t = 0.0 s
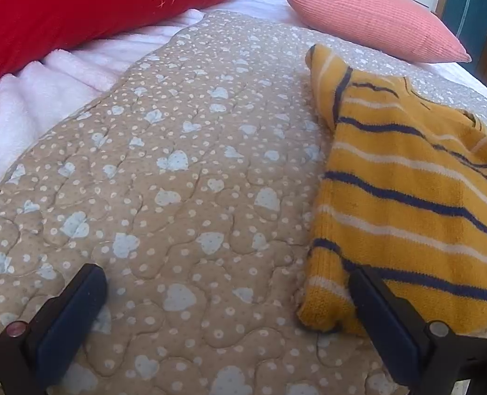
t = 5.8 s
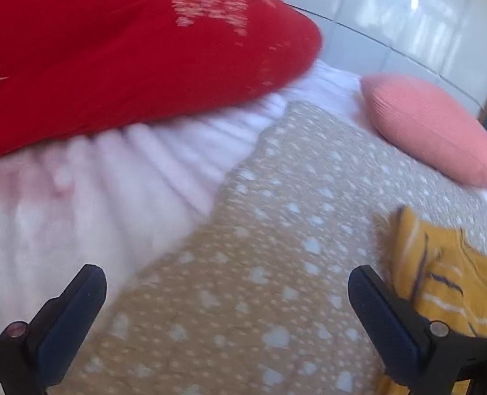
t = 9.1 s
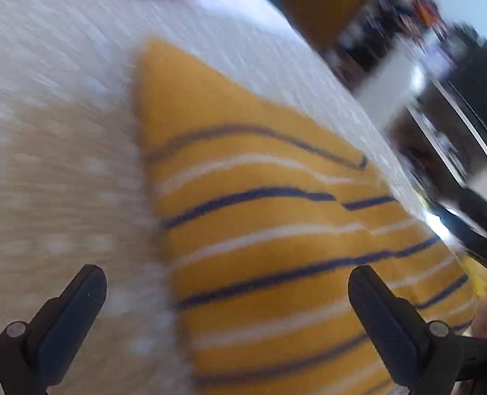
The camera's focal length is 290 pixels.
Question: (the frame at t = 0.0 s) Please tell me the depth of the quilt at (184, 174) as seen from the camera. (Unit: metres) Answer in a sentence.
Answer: From where the picture was taken, the quilt at (184, 174) is about 0.151 meters away.

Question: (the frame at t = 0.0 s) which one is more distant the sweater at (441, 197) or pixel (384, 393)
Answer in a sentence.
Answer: Seen from the camera, of the sweater at (441, 197) and pixel (384, 393) the further one is the sweater at (441, 197).

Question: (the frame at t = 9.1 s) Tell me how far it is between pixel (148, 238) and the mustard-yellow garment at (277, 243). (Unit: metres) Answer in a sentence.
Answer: A string stretched from pixel (148, 238) to the mustard-yellow garment at (277, 243) would measure 0.078 meters.

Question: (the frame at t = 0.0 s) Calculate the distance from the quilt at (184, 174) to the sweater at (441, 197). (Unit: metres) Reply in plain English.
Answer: Straight-line distance, the quilt at (184, 174) to the sweater at (441, 197): 0.134 meters.

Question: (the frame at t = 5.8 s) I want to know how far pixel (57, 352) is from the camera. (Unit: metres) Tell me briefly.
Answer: The z-distance from the camera to pixel (57, 352) is 0.061 meters.

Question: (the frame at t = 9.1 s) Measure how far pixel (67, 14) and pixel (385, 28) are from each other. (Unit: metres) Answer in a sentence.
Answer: Measured in 3D, the distance from pixel (67, 14) to pixel (385, 28) is 2.153 meters.

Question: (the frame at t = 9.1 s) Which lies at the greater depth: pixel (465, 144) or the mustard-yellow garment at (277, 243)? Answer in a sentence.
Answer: Given pixel (465, 144) and the mustard-yellow garment at (277, 243), the farther one from the lens is pixel (465, 144).

